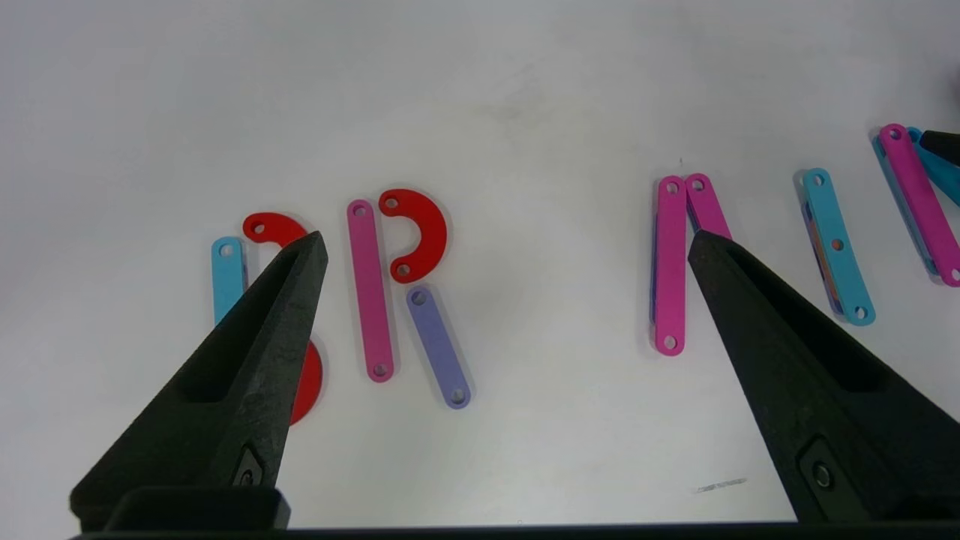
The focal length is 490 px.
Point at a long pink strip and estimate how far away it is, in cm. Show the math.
Position in the image: (671, 193)
Opposite edges: (668, 355), (672, 176)
Apparent span = √((672 − 668)² + (355 − 176)²) = 179 px
Actual span ≈ 13.0 cm
Distance = focal length × actual span ÷ apparent span = 490 × 13.0 ÷ 179 = 35.6 cm
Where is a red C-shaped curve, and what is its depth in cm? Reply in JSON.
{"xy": [268, 227], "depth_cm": 34.2}
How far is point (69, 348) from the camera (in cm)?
32.6
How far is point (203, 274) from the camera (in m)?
0.340
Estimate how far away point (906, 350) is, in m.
0.343
